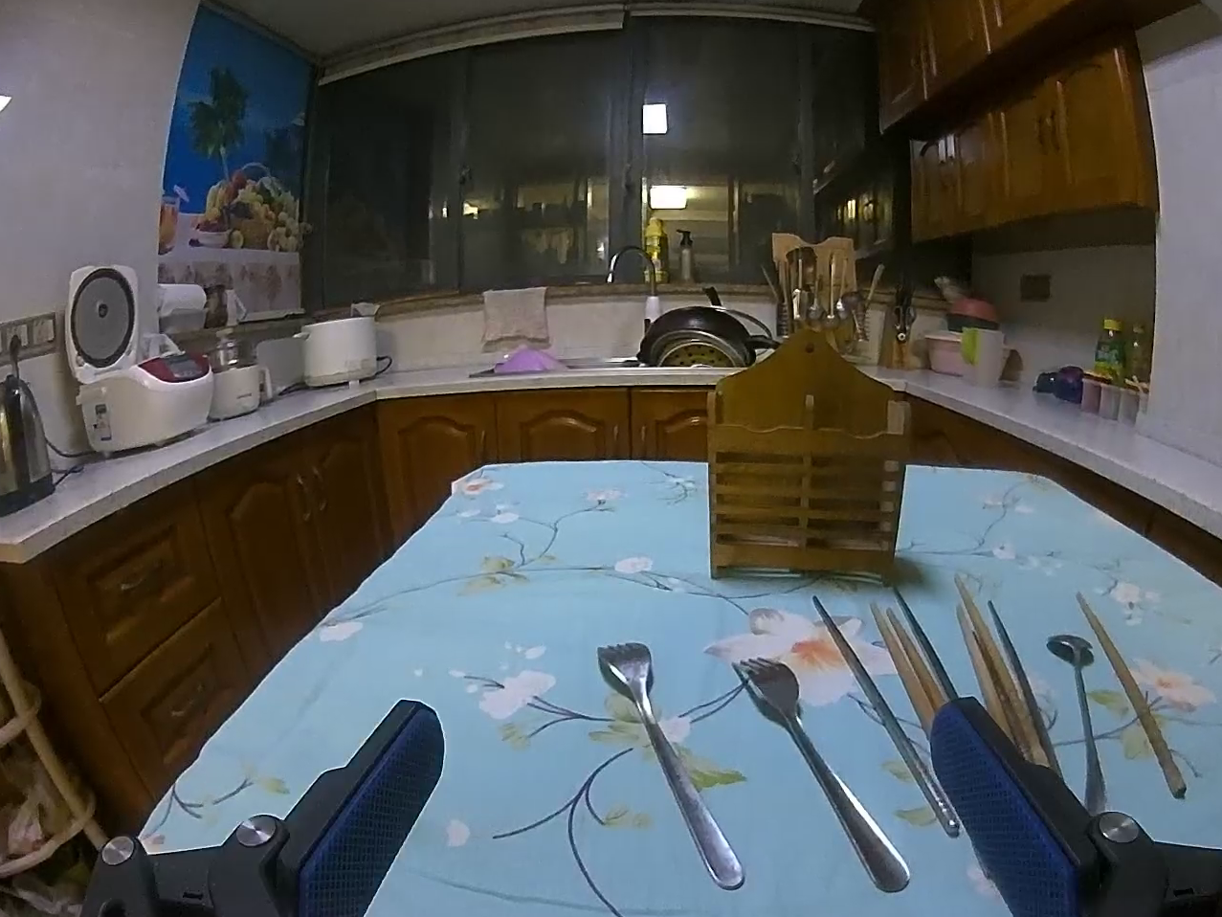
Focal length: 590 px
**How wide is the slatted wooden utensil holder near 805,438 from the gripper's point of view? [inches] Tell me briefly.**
The slatted wooden utensil holder near 805,438 is roughly 5.7 in across.

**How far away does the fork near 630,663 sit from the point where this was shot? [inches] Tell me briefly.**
The distance from the camera to the fork near 630,663 is 13.1 in.

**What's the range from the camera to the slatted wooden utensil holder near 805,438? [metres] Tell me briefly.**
The depth of the slatted wooden utensil holder near 805,438 is 0.406 m.

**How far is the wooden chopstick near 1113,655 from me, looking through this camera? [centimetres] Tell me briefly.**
In this image, the depth of the wooden chopstick near 1113,655 is roughly 31.8 cm.

